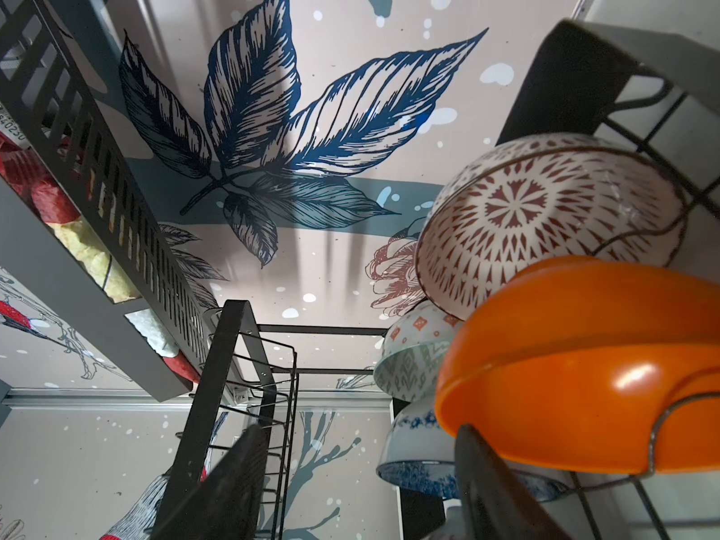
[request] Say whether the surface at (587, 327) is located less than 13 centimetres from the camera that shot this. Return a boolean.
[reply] True
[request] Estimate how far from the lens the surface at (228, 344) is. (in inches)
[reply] 9.1 inches.
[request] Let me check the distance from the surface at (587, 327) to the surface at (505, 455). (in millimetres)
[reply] 97 millimetres.
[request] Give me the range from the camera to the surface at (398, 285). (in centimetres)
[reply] 49.7 centimetres.
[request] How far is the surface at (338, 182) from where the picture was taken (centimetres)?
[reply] 35.9 centimetres.
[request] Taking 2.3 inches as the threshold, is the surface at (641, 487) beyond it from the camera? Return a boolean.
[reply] True
